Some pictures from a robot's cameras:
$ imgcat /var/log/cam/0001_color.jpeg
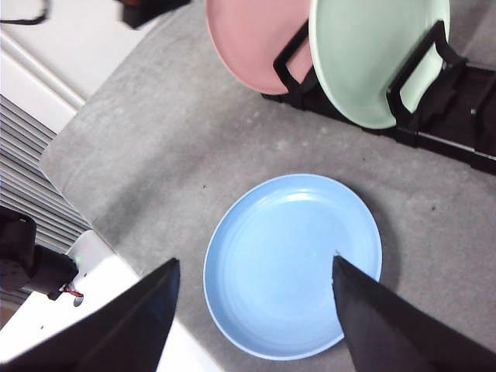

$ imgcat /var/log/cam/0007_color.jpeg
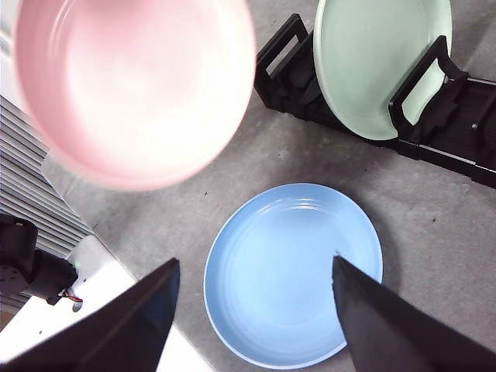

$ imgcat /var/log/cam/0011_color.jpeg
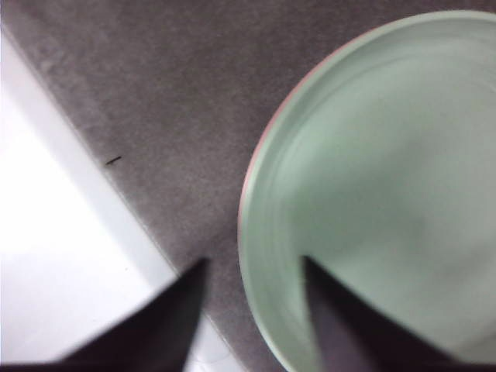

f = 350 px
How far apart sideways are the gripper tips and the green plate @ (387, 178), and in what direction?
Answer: 7.4 centimetres to the right.
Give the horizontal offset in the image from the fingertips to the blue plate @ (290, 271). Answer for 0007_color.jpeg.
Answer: 4.0 centimetres to the right.
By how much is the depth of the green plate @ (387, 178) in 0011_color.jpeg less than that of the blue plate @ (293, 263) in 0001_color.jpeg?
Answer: 18.4 centimetres.
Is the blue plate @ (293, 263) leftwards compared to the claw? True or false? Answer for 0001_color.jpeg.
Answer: False.
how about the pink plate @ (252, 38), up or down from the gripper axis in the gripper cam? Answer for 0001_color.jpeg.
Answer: Up.
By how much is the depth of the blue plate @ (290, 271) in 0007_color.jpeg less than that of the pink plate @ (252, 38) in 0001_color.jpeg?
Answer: 10.0 centimetres.
